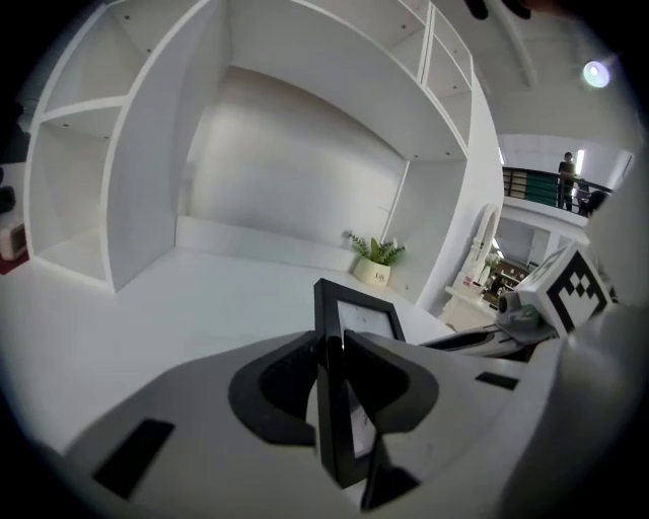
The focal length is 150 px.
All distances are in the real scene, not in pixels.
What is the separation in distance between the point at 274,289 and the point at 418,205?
1.770 ft

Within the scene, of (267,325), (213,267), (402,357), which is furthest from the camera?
(213,267)

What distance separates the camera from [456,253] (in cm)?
91.0

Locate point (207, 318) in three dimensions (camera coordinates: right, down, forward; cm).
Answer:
(-15.7, 8.1, 16.4)

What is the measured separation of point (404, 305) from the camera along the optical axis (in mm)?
419

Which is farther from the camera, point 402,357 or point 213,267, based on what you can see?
point 213,267

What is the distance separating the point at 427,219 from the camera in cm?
45.2

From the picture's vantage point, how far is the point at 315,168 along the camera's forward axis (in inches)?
17.47

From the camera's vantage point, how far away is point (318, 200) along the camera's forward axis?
484 mm

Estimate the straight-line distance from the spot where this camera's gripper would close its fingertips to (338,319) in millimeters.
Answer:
8

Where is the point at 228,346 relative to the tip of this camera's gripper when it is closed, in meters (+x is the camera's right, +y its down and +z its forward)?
(-0.119, 0.048, 0.033)

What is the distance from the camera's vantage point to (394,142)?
0.44 metres

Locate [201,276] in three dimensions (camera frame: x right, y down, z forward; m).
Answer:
(-0.236, 0.036, 0.241)

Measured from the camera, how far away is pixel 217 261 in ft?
1.04

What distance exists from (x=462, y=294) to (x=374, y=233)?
0.83 metres

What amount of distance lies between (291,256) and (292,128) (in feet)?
1.30

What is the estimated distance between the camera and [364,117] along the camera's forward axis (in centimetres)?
36.1

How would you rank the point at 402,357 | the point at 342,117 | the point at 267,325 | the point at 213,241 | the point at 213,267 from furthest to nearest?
the point at 342,117 > the point at 213,241 > the point at 213,267 > the point at 267,325 > the point at 402,357

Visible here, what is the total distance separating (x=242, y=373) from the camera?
0.165 feet

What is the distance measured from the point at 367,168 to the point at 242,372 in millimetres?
613

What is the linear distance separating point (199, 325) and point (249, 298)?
9.8cm

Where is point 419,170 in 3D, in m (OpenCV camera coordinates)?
(0.355, -0.331, 0.484)

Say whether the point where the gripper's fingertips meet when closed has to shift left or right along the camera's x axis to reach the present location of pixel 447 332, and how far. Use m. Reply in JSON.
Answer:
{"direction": "right", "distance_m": 0.309}

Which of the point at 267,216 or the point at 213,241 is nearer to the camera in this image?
the point at 213,241

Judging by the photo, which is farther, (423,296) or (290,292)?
(423,296)

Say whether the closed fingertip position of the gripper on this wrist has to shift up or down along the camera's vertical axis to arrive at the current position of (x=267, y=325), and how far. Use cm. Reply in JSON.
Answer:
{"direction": "down", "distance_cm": 4.3}

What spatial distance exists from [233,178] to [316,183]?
0.828 feet
